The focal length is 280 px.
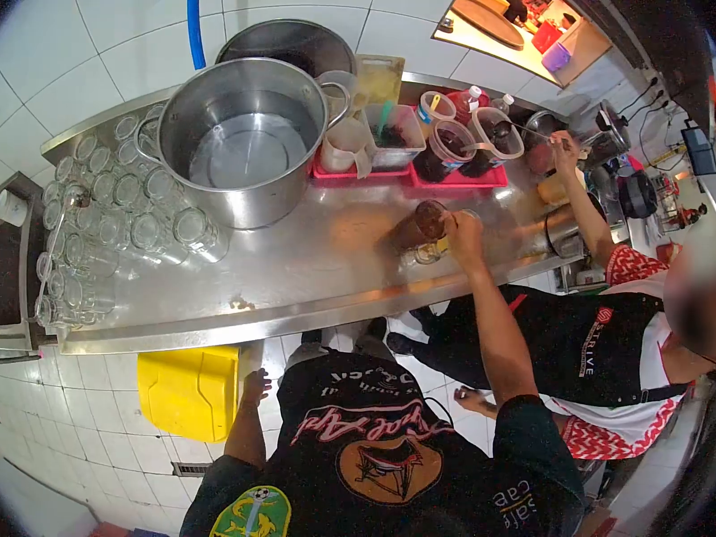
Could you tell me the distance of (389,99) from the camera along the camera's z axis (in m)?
0.628

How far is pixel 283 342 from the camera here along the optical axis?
4.451 feet

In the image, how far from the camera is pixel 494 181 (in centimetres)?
80.2

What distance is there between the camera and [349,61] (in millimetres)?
469

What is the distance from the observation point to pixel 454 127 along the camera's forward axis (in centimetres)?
64.5

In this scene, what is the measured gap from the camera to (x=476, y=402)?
0.748 meters

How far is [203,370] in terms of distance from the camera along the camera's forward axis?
2.467ft

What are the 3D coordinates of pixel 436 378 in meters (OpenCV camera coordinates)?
(0.464, 0.651, 1.494)

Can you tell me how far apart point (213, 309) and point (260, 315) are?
0.225 meters

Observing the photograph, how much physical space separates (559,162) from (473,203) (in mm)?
326

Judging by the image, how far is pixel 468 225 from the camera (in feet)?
1.609

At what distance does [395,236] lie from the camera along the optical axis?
67.6 cm

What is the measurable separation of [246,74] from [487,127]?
63.8cm

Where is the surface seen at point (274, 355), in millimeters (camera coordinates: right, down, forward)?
(-432, 457, 1342)

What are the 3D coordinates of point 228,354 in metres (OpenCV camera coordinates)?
(-0.435, 0.295, 0.825)

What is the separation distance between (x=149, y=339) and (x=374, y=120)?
78.5 centimetres
